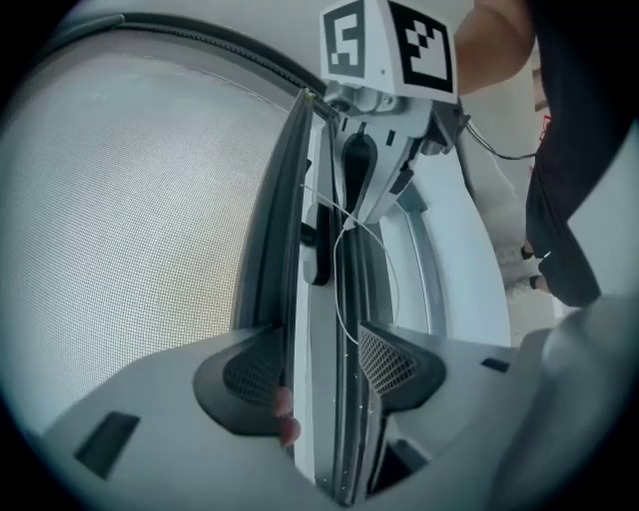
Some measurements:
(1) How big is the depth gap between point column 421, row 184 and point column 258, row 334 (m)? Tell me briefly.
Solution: Roughly 0.460 m.
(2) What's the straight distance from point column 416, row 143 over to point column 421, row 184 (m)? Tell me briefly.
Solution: Close to 0.636 m.
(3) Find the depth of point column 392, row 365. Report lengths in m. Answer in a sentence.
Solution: The camera is 0.068 m from point column 392, row 365.
